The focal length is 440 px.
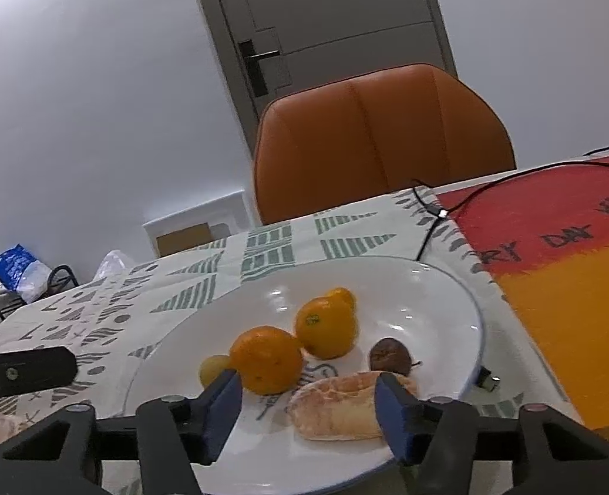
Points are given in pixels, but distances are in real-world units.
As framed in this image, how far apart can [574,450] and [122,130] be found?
191.9 centimetres

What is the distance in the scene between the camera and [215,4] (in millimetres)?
1537

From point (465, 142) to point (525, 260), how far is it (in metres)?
0.495

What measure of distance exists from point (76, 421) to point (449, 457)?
0.073 m

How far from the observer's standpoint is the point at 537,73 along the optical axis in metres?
1.023

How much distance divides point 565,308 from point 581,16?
2.739 ft

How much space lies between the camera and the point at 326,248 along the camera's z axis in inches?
17.78

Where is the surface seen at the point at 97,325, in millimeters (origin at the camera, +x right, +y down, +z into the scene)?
(-232, 84, 445)

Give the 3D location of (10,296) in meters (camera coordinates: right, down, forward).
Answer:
(-1.451, 0.221, 1.806)

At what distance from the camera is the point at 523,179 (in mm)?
498

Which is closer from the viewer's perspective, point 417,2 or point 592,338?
point 592,338

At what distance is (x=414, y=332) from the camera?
0.256m

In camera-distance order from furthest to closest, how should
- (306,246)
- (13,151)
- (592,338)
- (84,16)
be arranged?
(13,151), (84,16), (306,246), (592,338)

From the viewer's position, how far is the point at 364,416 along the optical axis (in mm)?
199

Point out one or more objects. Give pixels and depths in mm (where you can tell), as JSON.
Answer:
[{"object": "small yellow-green fruit", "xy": [213, 367]}, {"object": "white plate", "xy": [447, 299], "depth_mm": 246}, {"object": "dark purple fruit", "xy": [391, 356], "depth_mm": 227}, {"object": "orange chair", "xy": [382, 140], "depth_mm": 819}]

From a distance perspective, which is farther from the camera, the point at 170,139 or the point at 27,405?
the point at 170,139

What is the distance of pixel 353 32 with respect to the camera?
1586 millimetres

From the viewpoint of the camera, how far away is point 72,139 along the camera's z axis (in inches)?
67.46
